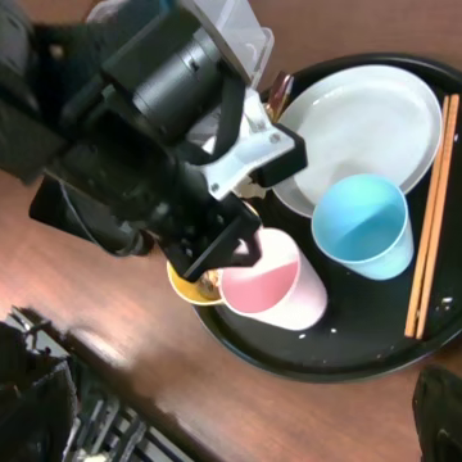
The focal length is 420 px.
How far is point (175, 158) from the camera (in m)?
0.258
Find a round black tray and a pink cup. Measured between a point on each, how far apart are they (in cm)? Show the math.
Round black tray: pixel (353, 347), depth ≈ 38.0 cm
Pink cup: pixel (273, 290), depth ≈ 36.4 cm
Difference across the image ≈ 9.2 cm
Depth difference = 38.0 - 36.4 = 1.6 cm
Distance = √(difference across the image² + depth difference²) = √(9.2² + 1.6²) = 9.3 cm
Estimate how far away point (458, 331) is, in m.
0.326
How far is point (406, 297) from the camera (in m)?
0.373
